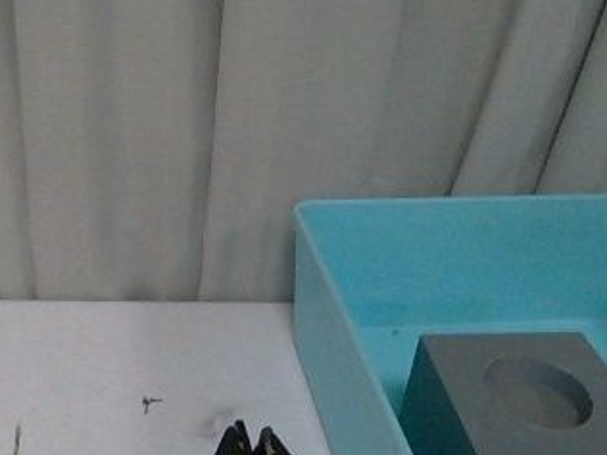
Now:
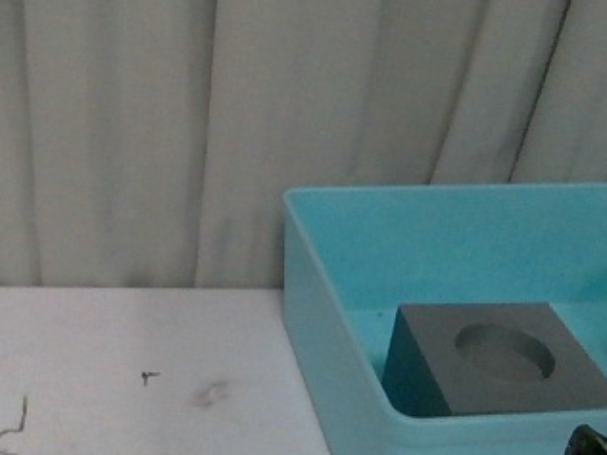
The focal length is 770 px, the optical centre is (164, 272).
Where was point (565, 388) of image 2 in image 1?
[605, 436]
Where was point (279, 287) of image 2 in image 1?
[289, 301]
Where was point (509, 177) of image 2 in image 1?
[537, 184]
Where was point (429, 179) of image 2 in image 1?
[451, 187]
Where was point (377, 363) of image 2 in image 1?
[394, 394]
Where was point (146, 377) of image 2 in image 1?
[148, 404]
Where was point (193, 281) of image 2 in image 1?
[197, 294]
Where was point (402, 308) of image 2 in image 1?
[424, 339]
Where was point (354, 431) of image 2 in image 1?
out of view
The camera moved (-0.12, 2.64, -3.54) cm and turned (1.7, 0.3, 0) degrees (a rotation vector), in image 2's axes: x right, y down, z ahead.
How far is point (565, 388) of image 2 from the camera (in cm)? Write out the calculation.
In image 1: (605, 436)
Lens distortion: small
With the camera's turn undone = (605, 436) rotated by (-1.7, -0.3, 0) degrees = (603, 460)
Disparity in y = 460 − 388 = 72 px
Pixels from centre = 460 − 272 = 188 px
Depth = (focal length × move down − pixels from centre × move ahead) / disparity = (770 × 2.64 − 188 × (-3.54)) / 72 = (2032.8 − (-665.52)) / 72 = 2698.32 / 72 = 37.5 cm
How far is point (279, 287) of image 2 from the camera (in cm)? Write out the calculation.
In image 1: (289, 301)
Lens distortion: small
With the camera's turn undone = (289, 301) rotated by (-1.7, -0.3, 0) degrees = (285, 324)
Disparity in y = 324 − 287 = 37 px
Pixels from centre = 324 − 272 = 52 px
Depth = (focal length × move down − pixels from centre × move ahead) / disparity = (770 × 2.64 − 52 × (-3.54)) / 37 = (2032.8 − (-184.08)) / 37 = 2216.88 / 37 = 59.9 cm
